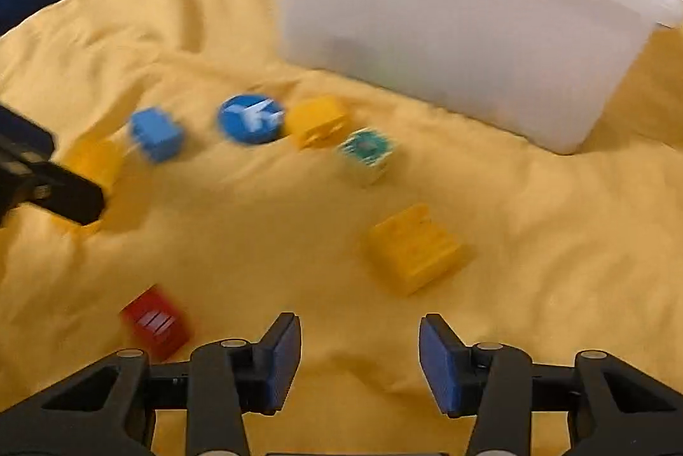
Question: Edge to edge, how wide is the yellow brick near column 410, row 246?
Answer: about 3.5 centimetres

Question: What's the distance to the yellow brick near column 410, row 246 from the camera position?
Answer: about 21.6 centimetres

